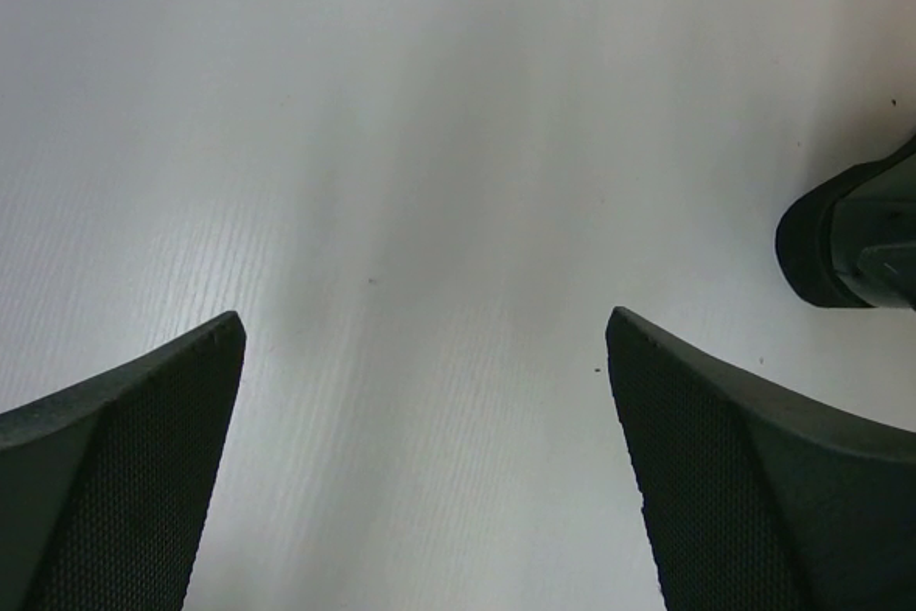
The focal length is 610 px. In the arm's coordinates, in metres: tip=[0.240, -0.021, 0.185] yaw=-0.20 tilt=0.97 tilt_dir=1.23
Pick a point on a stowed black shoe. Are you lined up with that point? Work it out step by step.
Stowed black shoe: at (845, 243)
Where the gripper would land, going straight down: (357, 306)
Offset right in the image ≈ 0.261 m
Offset up in the image ≈ 0.033 m
Image right, in the arm's axes = (cos(yaw), sin(yaw)) = (cos(-0.20), sin(-0.20)) = (0.980, -0.199)
Image up, in the arm's axes = (-sin(yaw), cos(yaw)) = (0.199, 0.980)
Move = offset right × image right + offset up × image up = 0.261 × (0.980, -0.199) + 0.033 × (0.199, 0.980) = (0.262, -0.020) m
New position = tip + move = (0.240, -0.021) + (0.262, -0.020) = (0.502, -0.041) m
Distance to move = √(0.262² + (-0.020)²) = 0.263 m
Lined up (within 0.02 m)? 0.263 ≥ 0.02, so no
